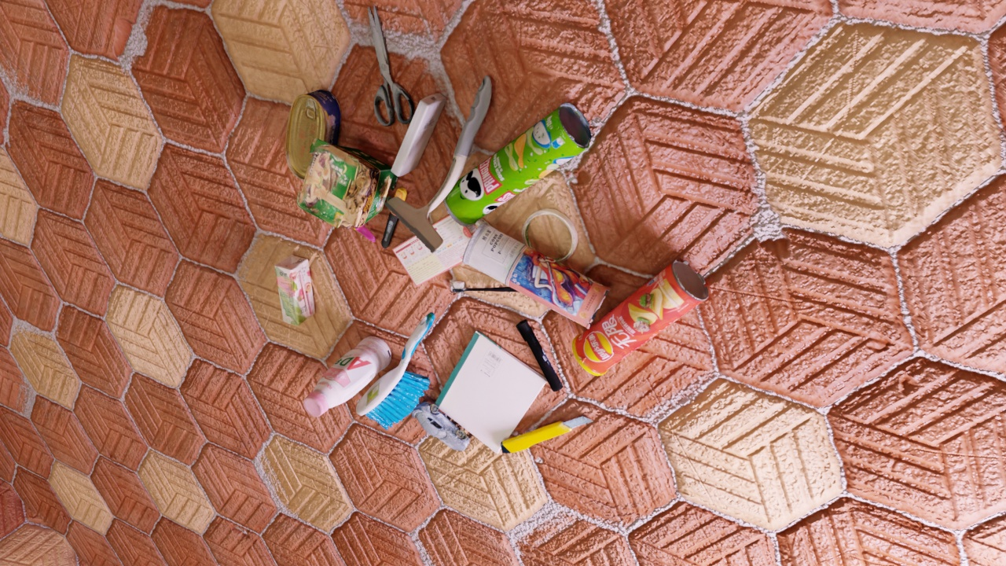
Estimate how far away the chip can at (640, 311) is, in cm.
104.8
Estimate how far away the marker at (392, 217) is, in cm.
120.3
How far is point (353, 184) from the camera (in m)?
1.09
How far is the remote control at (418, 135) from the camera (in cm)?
108.7
